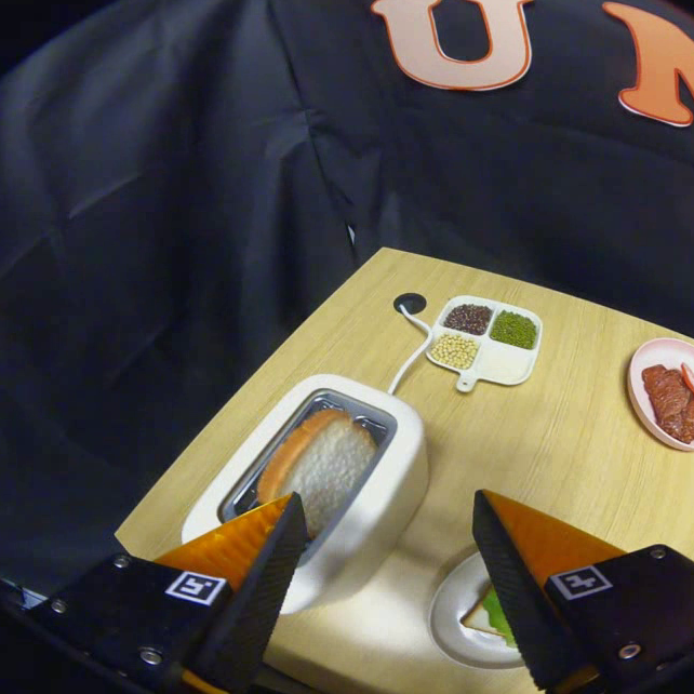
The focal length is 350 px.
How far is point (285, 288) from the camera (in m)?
0.911
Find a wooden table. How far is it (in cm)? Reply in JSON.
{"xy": [574, 462], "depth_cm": 36.7}
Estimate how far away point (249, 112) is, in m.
0.573
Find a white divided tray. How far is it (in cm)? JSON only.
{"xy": [526, 369], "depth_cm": 45.3}
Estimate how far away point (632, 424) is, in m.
0.384
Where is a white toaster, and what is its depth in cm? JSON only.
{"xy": [363, 504], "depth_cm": 21.3}
